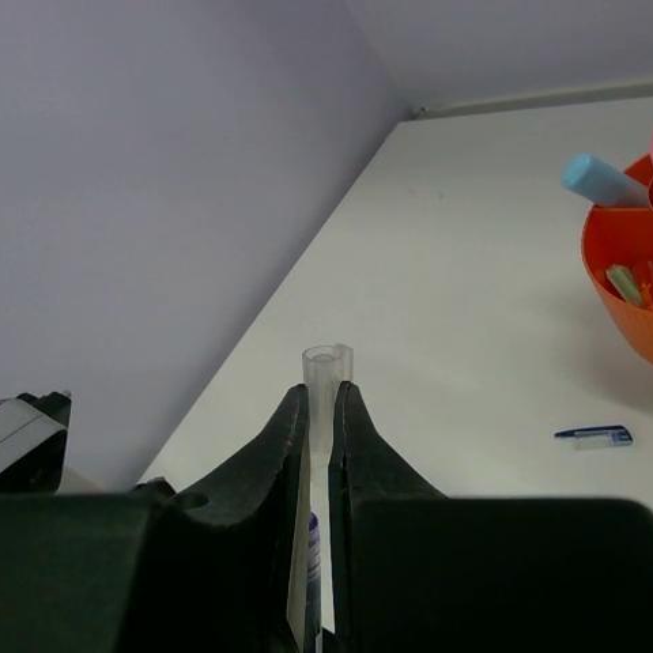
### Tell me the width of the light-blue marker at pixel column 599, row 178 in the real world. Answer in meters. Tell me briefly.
Edge to edge, the light-blue marker at pixel column 599, row 178 spans 0.024m.

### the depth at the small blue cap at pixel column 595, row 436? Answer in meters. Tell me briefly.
From the lens, the small blue cap at pixel column 595, row 436 is about 0.364m away.

